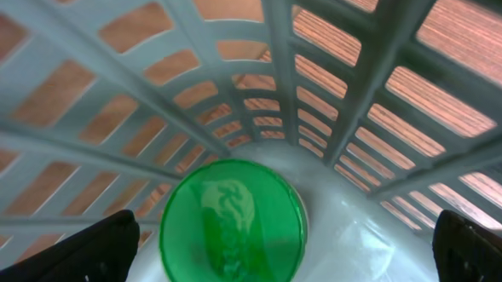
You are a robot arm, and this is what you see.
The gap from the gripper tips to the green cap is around 1.5 inches.
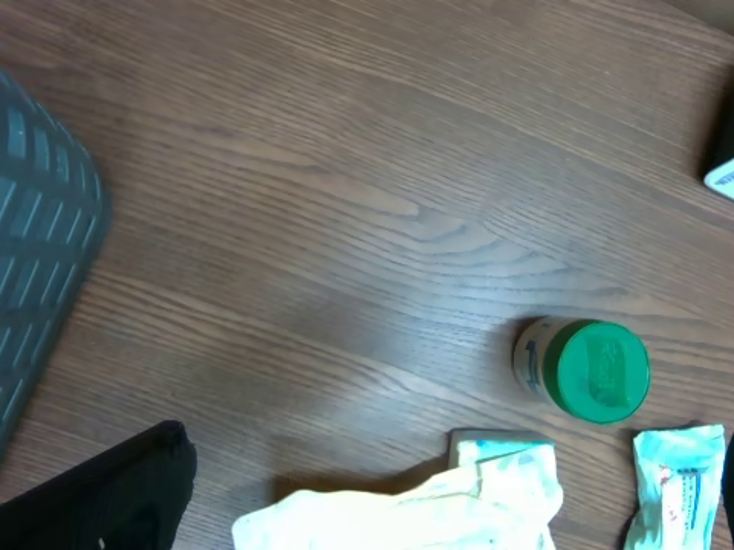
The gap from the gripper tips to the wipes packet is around 1.9 inches.
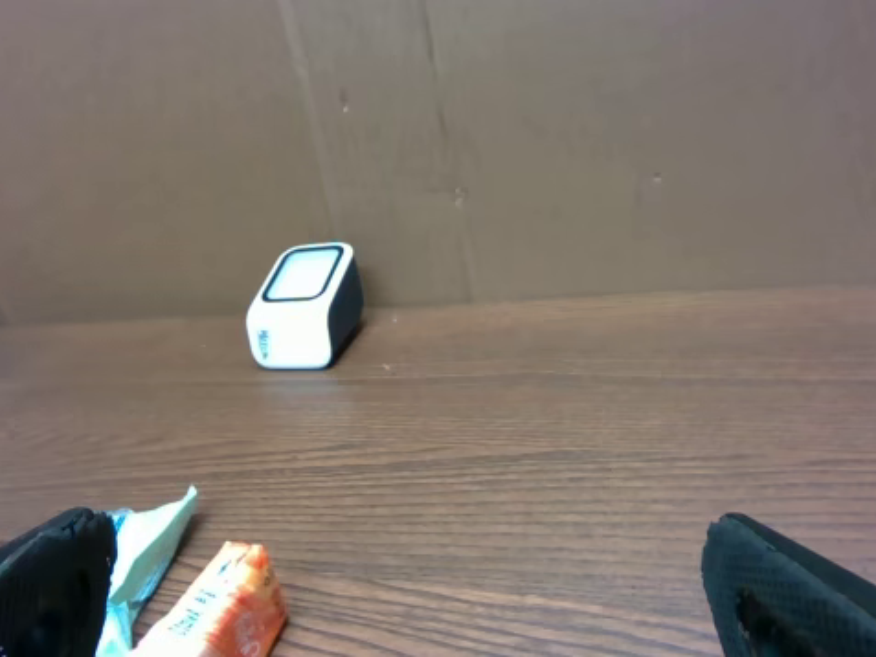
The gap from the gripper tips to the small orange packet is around 8.5 inches.
